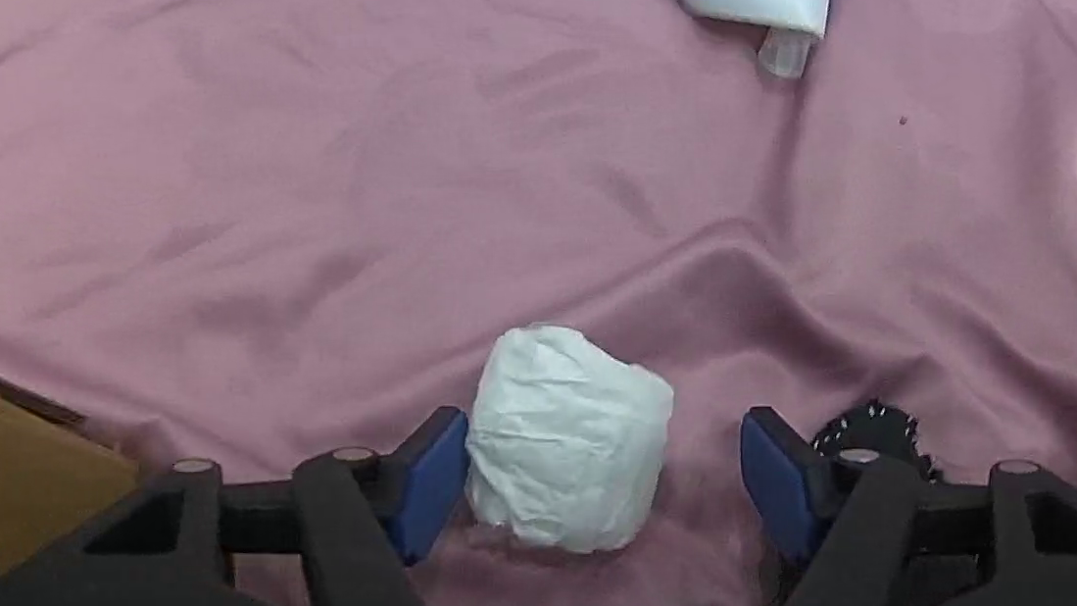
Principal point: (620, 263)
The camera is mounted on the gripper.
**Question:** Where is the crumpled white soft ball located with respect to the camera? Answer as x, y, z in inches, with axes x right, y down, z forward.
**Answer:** (-0.3, 1.6, 5.7)

